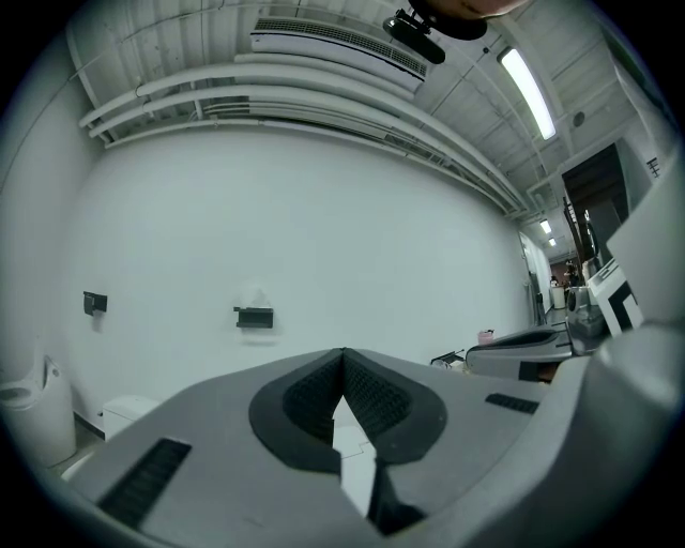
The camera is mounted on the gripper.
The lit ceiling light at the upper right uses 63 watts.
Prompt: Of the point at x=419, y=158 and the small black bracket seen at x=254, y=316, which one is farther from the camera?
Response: the point at x=419, y=158

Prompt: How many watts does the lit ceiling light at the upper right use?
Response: It uses 63 watts.

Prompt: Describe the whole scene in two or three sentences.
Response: A wide fisheye view shows a room with a plain pale wall and two dark fixtures mounted on it. Pipes and a lit light run along the ceiling, and a grey gripper with dark textured pads fills the foreground. On the right, the room stretches back toward more equipment and lights.

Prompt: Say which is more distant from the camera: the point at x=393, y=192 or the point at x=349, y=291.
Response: the point at x=393, y=192

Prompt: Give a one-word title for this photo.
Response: Workshop

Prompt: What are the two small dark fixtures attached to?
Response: They are attached to the pale wall.

